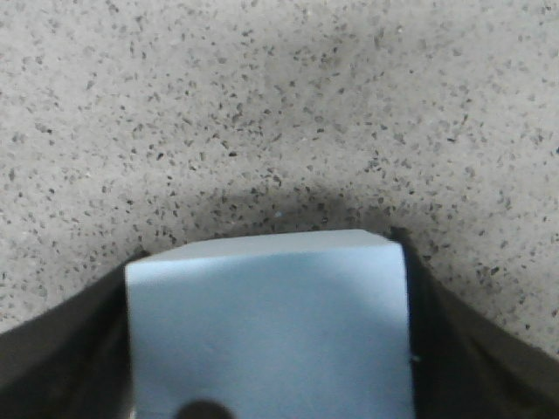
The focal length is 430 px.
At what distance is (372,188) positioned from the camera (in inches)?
5.85

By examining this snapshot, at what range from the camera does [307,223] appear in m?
0.15

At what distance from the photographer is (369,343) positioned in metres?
0.09

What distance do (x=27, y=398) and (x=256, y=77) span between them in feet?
0.38

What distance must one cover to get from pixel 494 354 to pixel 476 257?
80 mm

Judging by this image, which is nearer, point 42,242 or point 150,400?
point 150,400

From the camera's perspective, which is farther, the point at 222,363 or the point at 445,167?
the point at 445,167

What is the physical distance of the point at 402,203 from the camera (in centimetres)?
14.8

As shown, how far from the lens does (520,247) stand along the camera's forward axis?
0.15 metres

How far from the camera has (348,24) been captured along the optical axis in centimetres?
15.2

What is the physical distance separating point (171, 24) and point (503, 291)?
148 mm

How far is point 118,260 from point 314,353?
0.09 meters

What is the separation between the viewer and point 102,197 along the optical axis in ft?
0.50

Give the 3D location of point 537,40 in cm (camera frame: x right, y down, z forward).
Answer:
(8.9, -5.2, 14.9)

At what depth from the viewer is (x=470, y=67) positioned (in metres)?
0.15

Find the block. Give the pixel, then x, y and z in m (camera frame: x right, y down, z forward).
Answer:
(272, 332), at (-0.002, 0.029, 0.088)

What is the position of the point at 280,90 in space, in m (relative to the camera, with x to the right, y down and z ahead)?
(0.000, -0.035, 0.151)
